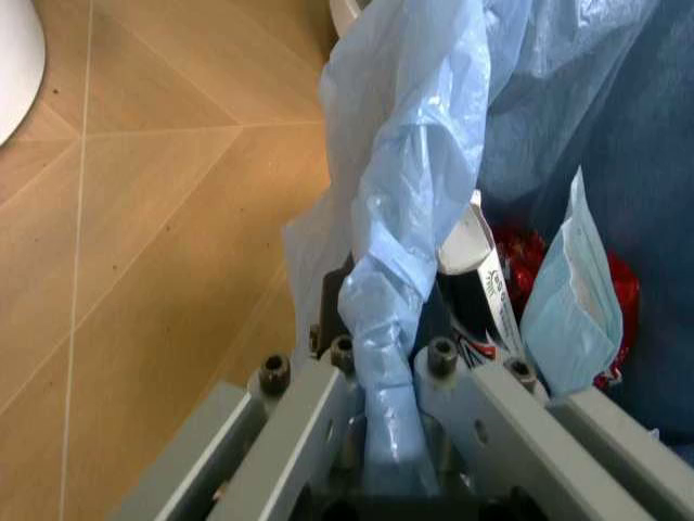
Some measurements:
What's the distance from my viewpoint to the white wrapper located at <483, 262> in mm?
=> 152
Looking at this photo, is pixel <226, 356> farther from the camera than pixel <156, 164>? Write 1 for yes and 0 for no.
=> 0
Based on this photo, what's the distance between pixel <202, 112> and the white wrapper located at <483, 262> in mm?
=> 450
